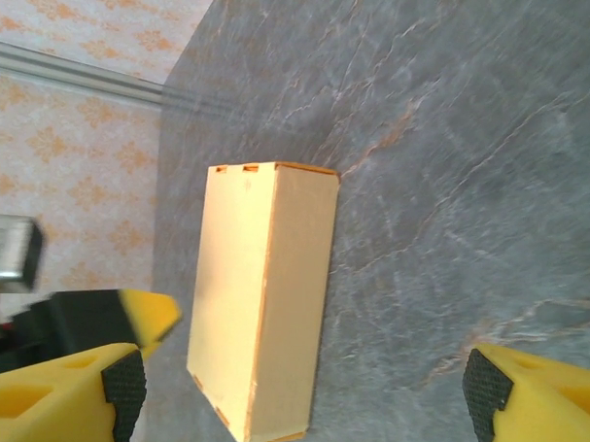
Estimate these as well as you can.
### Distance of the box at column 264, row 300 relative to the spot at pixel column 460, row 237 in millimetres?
Approximately 100 mm.

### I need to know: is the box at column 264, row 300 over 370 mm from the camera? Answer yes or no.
No.

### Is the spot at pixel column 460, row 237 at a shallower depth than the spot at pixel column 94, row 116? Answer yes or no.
Yes.

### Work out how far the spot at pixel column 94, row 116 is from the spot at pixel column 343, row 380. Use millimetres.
approx 632 mm

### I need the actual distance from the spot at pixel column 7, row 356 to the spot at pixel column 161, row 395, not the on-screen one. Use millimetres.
It comes to 349 mm.

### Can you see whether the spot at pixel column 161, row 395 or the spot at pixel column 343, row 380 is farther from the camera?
The spot at pixel column 161, row 395, by depth.

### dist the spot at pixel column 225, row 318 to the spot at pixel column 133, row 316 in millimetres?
~51 mm

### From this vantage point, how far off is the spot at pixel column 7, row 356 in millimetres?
The spot at pixel column 7, row 356 sits about 188 mm away.

